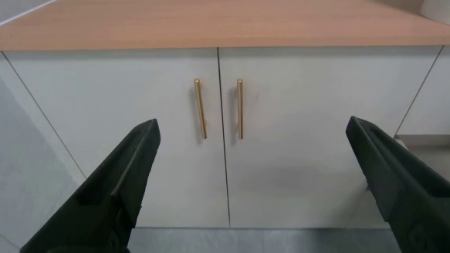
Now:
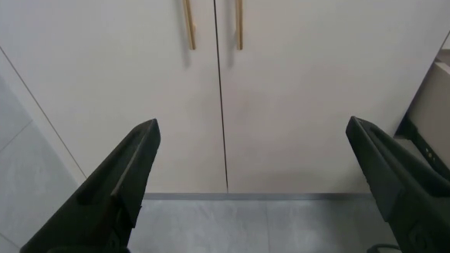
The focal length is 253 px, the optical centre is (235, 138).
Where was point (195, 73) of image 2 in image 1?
[206, 149]
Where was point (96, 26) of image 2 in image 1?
[130, 121]
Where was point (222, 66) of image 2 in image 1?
[227, 145]
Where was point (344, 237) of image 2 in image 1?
out of view
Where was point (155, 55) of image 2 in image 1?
[175, 138]
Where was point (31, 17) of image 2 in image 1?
[83, 116]
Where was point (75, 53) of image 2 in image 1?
[113, 136]
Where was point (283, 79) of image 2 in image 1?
[275, 153]
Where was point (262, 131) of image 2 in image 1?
[258, 185]
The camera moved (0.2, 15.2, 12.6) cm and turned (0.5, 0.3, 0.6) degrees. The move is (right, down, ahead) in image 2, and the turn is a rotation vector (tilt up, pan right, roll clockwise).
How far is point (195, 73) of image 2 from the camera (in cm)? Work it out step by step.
In image 1: (206, 149)
Lens distortion: small
Without the rotation = (206, 149) rotated by (-0.5, -0.3, -0.6) degrees = (205, 152)
Parallax in y = 152 - 73 = 79 px
Pixels from centre = 152 - 138 = 14 px
Depth = (focal length * move down - pixels from centre * move ahead) / parallax = (253 * 15.2 - 14 * 12.6) / 79 = (3845.6 - 176.4) / 79 = 3669.2 / 79 = 46.4 cm
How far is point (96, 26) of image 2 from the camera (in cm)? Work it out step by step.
In image 1: (130, 121)
Lens distortion: small
Without the rotation = (130, 121) rotated by (-0.5, -0.3, -0.6) degrees = (128, 124)
Parallax in y = 124 - 26 = 98 px
Pixels from centre = 124 - 138 = -14 px
Depth = (focal length * move down - pixels from centre * move ahead) / parallax = (253 * 15.2 - (-14) * 12.6) / 98 = (3845.6 - (-176.4)) / 98 = 4022 / 98 = 41.0 cm
